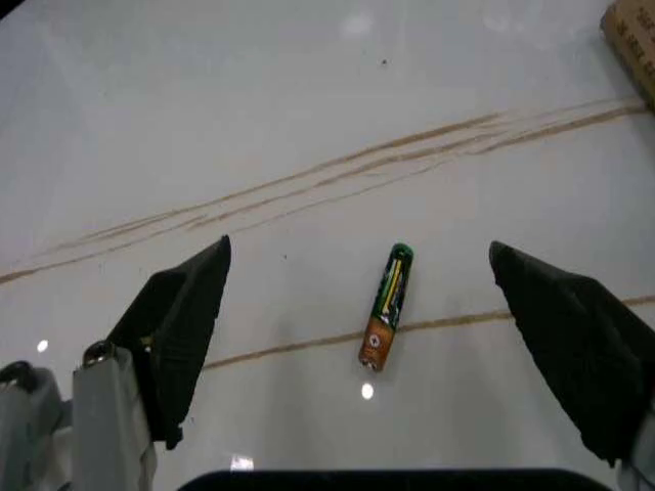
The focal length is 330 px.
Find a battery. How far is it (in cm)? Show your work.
Pixel: (388, 304)
Endpoints: (373, 302), (401, 311)
Size in the image = sqrt((401 - 373)^2 + (311 - 302)^2) = 29 px
Physical size ≈ 1.1 cm
Depth = focal length * physical size / size in the image = 330 * 1.1 / 29 = 12.5 cm
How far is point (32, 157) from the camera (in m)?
0.245
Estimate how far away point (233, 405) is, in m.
0.134
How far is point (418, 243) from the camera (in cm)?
15.6
